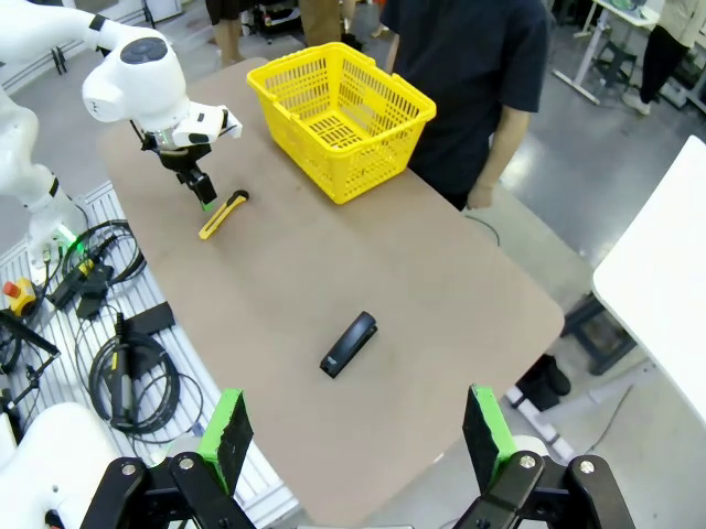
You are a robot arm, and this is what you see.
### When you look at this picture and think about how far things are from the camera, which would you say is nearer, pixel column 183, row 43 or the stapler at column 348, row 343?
Comparing how far pixel column 183, row 43 and the stapler at column 348, row 343 are from the camera, the nearer is the stapler at column 348, row 343.

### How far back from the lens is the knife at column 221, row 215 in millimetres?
Measured from the camera, the knife at column 221, row 215 is 801 mm away.

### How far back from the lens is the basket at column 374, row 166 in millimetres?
The basket at column 374, row 166 sits 774 mm from the camera.

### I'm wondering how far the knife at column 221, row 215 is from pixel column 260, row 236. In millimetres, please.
The distance of pixel column 260, row 236 from the knife at column 221, row 215 is about 103 mm.

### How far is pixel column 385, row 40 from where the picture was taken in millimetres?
Looking through the camera, pixel column 385, row 40 is about 2923 mm away.

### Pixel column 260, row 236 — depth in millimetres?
Pixel column 260, row 236 lies at roughly 789 mm from the camera.

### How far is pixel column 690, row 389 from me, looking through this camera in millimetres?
From the viewpoint of this photo, pixel column 690, row 389 is 637 mm away.

